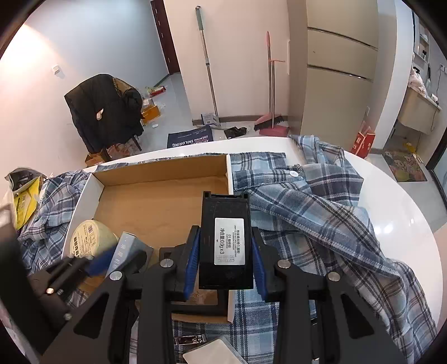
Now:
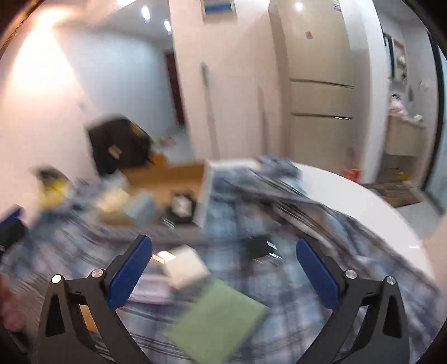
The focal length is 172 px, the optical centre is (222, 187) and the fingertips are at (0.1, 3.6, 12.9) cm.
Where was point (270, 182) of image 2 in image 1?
[334, 209]
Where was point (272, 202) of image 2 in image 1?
[339, 254]
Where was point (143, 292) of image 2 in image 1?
out of view
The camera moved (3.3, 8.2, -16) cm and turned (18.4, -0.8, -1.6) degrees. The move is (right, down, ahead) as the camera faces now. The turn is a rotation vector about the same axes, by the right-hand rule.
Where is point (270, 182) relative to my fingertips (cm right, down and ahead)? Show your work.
Same point in image 1: (334, 209)
Lens distortion: noticeable, but triangulation still works here
With the camera's turn undone = (334, 209) rotated by (-18.4, 0.8, 1.6) degrees = (348, 274)
Parallax in y = 274 - 182 = 92 px
Pixels from centre = 274 - 187 = 87 px
Depth = (focal length * move down - pixels from centre * move ahead) / parallax = (172 * 8.2 - 87 * (-16)) / 92 = (1410.4 - (-1392)) / 92 = 2802.4 / 92 = 30.5 cm
Right of the camera ~ 8.7 cm
Down from the camera ~ -0.7 cm
From the fingertips = (right, down, depth) - fingertips = (8.7, -0.7, 30.5) - (0.1, 3.6, 12.9) = (8.6, -4.3, 17.6) cm
Between the fingers? no
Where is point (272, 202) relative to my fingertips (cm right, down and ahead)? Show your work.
Same point in image 1: (339, 254)
Lens distortion: noticeable, but triangulation still works here
With the camera's turn undone = (339, 254) rotated by (-18.4, 0.8, 1.6) degrees = (365, 336)
Parallax in y = 336 - 202 = 134 px
Pixels from centre = 336 - 187 = 149 px
Depth = (focal length * move down - pixels from centre * move ahead) / parallax = (172 * 8.2 - 149 * (-16)) / 134 = (1410.4 - (-2384)) / 134 = 3794.4 / 134 = 28.3 cm
Right of the camera ~ 8.5 cm
Down from the camera ~ 2.6 cm
From the fingertips = (right, down, depth) - fingertips = (8.5, 2.6, 28.3) - (0.1, 3.6, 12.9) = (8.4, -1.0, 15.4) cm
Between the fingers? no
